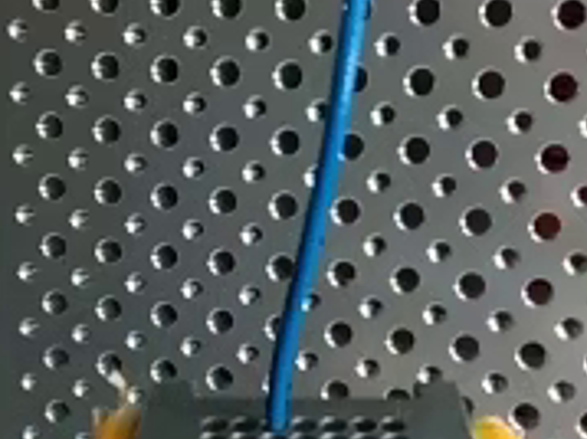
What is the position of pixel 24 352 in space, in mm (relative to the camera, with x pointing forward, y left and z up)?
(345, 95, -47)

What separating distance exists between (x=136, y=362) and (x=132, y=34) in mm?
108

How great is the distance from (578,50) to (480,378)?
10.2 cm

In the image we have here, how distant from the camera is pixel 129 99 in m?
0.321

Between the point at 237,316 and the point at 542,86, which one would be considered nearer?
the point at 542,86

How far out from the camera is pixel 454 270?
0.992 ft

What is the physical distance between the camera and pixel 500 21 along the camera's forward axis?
0.293 meters

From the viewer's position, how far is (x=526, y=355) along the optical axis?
1.003 ft

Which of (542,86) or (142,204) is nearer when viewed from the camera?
(542,86)

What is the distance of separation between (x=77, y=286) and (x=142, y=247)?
29mm

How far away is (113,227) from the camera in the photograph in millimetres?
328

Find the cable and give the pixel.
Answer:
(323, 194)

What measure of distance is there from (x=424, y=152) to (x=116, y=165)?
0.327 ft

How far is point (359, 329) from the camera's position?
0.313m

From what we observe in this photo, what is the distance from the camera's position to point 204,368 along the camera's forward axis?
1.079ft

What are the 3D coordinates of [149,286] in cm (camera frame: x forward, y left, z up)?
(32.9, 4.8, -2.2)

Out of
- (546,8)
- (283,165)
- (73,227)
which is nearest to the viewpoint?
(546,8)

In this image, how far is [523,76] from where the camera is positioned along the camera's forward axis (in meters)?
0.288
